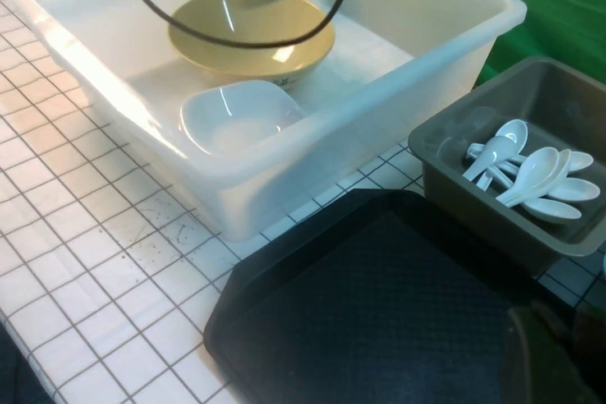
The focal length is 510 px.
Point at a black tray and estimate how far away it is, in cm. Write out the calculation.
Position in the image: (357, 318)
Edges: (220, 296), (555, 296)
Size in the image = 555 - 220 = 335 px
True size: about 34.7 cm
Depth = focal length * true size / size in the image = 510 * 34.7 / 335 = 52.8 cm
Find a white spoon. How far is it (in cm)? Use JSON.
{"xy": [537, 169], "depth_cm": 63.2}
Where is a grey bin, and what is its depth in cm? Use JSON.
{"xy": [584, 118], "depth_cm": 69.1}
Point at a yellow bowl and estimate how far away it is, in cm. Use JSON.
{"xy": [278, 21], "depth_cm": 74.1}
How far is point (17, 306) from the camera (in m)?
0.488
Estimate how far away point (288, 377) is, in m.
0.468
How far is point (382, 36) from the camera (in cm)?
85.0
